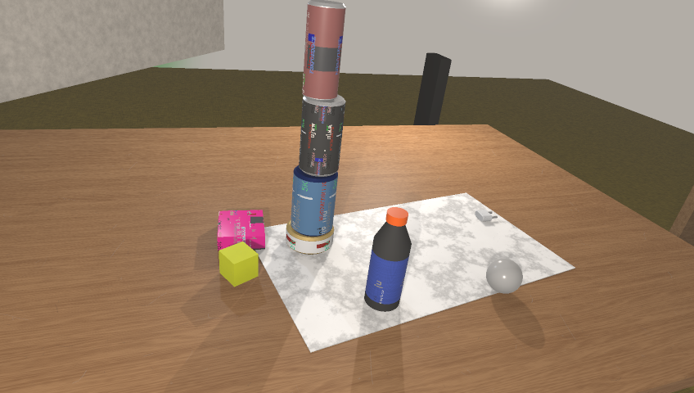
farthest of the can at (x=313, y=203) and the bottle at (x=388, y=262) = The can
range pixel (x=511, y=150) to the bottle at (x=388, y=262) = 887 mm
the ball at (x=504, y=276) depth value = 697 mm
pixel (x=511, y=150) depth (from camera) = 1349 mm
